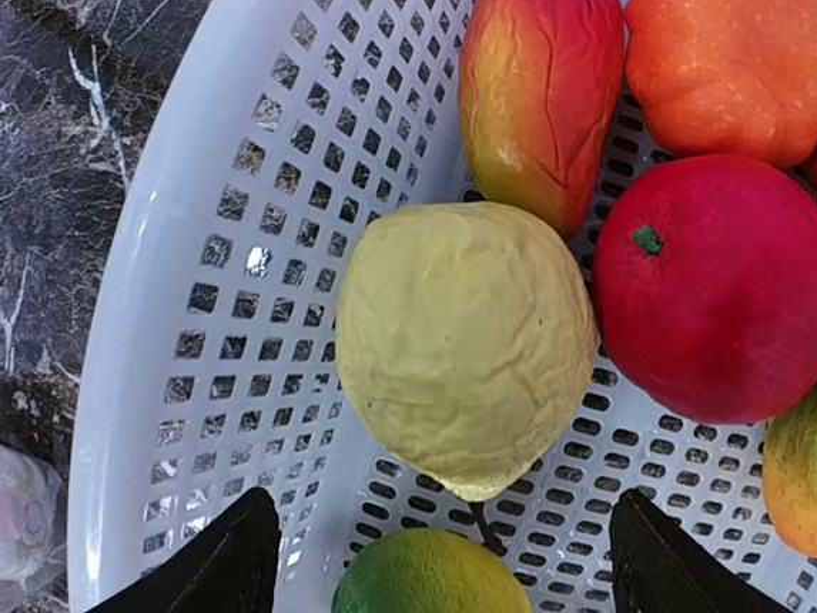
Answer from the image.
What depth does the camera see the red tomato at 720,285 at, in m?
0.103 m or so.

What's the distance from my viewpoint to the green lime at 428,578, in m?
It's roughly 0.114 m from the lens.

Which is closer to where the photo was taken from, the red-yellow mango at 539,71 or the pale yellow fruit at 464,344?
The pale yellow fruit.

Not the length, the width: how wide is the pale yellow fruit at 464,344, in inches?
Best guess: 2.7 in.

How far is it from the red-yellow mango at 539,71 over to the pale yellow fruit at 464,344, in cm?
Roughly 8.1 cm.

